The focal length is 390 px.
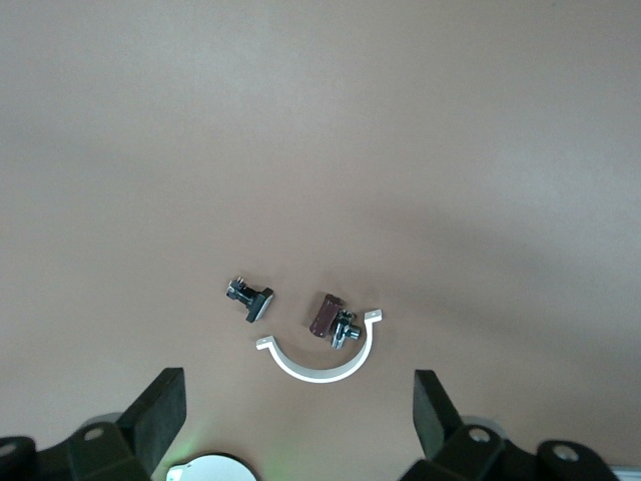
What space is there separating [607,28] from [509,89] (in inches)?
5.10

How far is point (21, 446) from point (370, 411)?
60.6 cm

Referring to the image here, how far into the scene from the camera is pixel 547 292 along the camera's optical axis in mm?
572

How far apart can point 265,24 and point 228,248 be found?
310 mm

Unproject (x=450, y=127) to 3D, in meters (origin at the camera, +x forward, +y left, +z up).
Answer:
(0.521, -0.170, 0.157)

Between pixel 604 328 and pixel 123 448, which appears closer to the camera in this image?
pixel 123 448

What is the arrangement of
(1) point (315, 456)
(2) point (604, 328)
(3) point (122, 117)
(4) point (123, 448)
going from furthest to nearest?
(1) point (315, 456), (2) point (604, 328), (3) point (122, 117), (4) point (123, 448)

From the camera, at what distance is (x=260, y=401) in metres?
0.651

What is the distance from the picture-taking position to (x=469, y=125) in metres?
0.518

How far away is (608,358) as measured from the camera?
0.593 metres

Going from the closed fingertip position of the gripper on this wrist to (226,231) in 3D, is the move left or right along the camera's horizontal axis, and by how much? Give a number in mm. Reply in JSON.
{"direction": "left", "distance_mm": 134}

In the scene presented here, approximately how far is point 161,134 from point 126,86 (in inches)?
3.05

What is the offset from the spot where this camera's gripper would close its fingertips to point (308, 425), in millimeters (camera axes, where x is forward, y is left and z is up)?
(494, 15, -245)

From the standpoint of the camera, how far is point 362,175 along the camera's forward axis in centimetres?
54.5

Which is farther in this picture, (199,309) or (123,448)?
(199,309)

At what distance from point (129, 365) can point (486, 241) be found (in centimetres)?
60.5

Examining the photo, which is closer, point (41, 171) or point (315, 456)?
point (41, 171)

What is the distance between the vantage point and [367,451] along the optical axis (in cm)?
66.5

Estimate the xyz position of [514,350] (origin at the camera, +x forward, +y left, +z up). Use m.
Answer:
(0.600, -0.296, -0.164)

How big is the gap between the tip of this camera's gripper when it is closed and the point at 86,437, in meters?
0.081

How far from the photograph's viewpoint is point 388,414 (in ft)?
2.110

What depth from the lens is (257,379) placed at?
0.641m

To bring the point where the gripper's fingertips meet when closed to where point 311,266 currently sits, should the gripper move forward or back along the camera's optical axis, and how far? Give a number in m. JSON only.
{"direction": "forward", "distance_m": 0.420}

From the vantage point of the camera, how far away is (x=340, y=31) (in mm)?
498

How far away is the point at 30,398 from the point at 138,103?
21.72 inches

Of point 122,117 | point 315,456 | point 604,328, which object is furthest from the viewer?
point 315,456

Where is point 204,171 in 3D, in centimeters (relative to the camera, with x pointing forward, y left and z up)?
(55.7, 17.1, 10.5)
